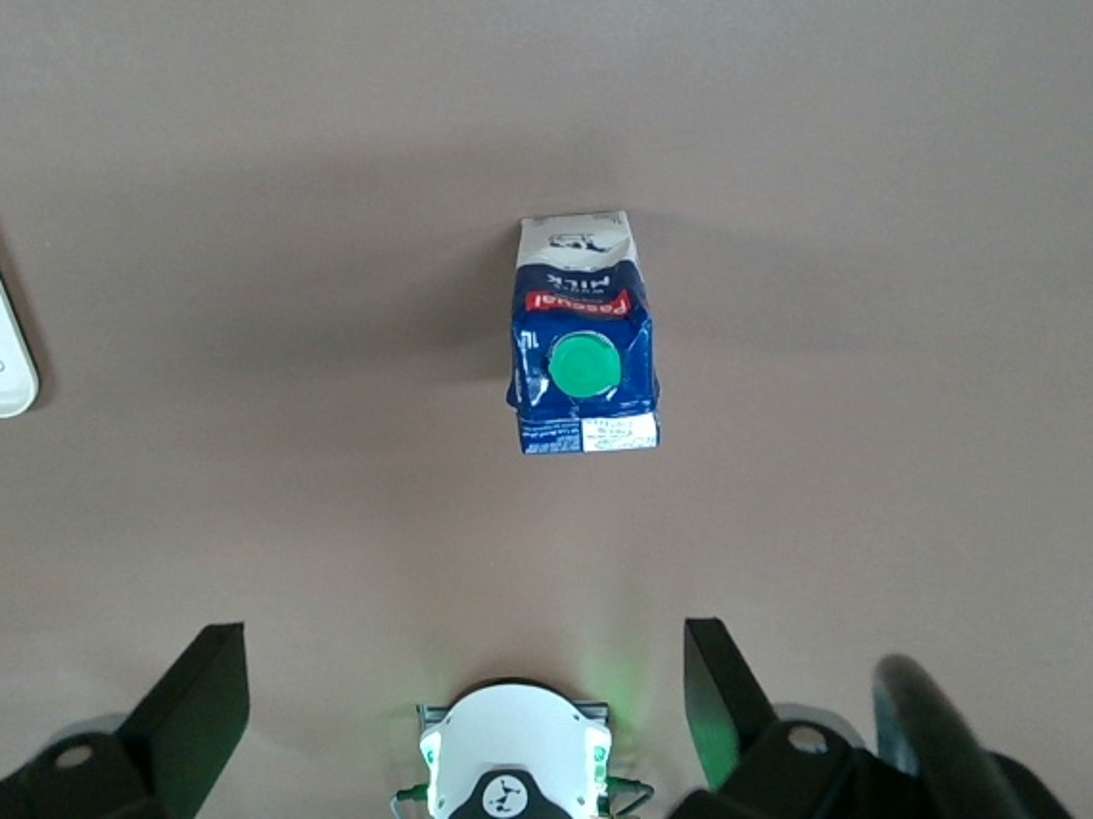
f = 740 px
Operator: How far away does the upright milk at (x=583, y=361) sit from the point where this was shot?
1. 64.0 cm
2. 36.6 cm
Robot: 2.
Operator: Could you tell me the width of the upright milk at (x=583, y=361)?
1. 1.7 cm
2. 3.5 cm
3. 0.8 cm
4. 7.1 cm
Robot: 4.
